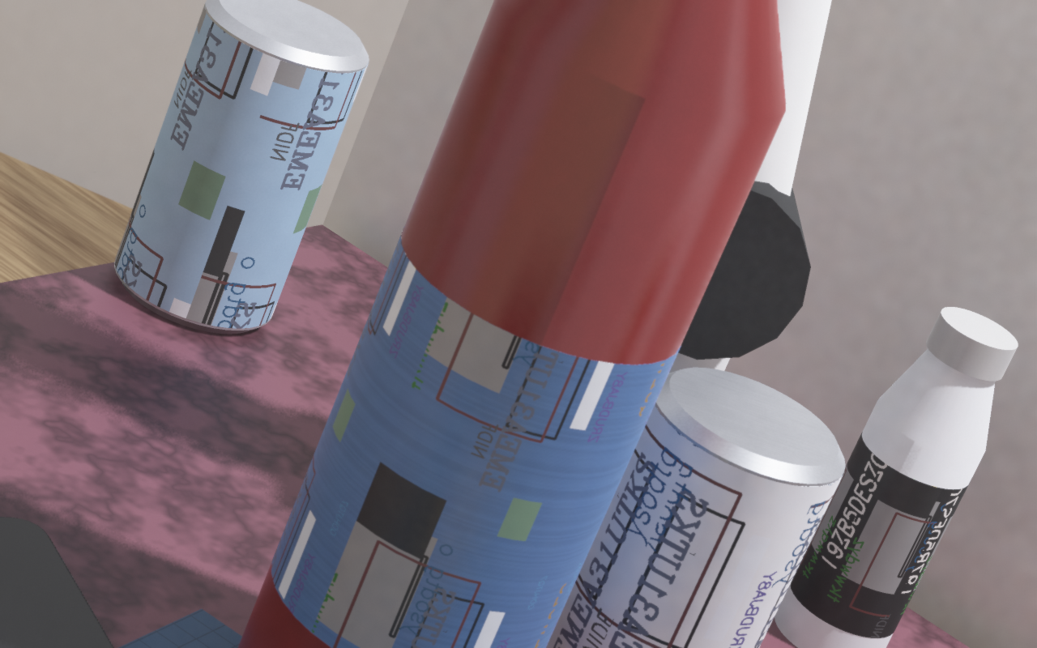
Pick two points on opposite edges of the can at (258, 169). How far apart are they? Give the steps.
Actual size ≈ 6.5 cm
Opposite edges: (160, 132), (318, 192)
Size in the image = √((318 − 160)² + (192 − 132)²) = 169 px
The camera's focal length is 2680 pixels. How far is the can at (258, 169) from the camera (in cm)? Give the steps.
Distance = focal length × actual size ÷ size in the image = 2680 × 6.5 ÷ 169 = 103.1 cm
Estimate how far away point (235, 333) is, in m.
1.053
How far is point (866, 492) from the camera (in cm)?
97.0
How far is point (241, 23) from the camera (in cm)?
100.1
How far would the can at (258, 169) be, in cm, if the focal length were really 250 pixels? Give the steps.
Distance = focal length × actual size ÷ size in the image = 250 × 6.5 ÷ 169 = 9.6 cm
